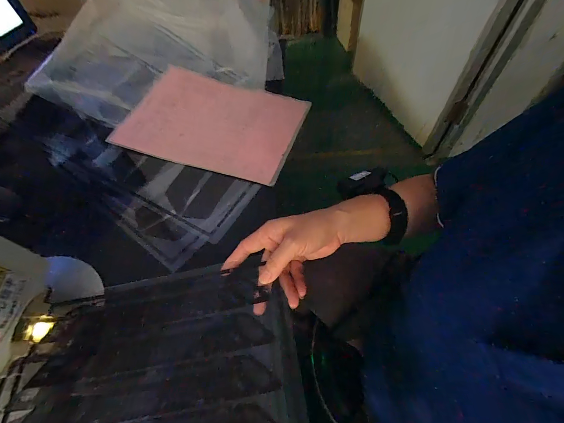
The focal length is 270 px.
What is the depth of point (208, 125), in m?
0.474
